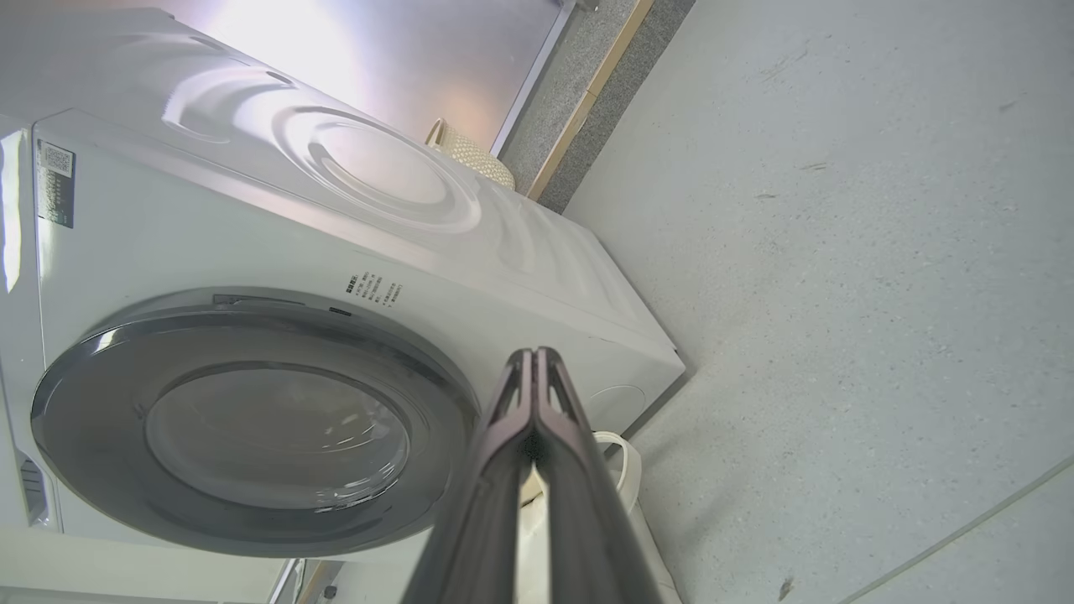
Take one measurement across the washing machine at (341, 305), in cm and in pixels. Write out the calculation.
Real size ≈ 66.6 cm
Opposite edges: (341, 104), (341, 554)
Size in pixels = 554 − 104 = 450 px
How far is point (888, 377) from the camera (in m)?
0.404
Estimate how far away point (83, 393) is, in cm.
36.7
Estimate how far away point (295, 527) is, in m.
0.590
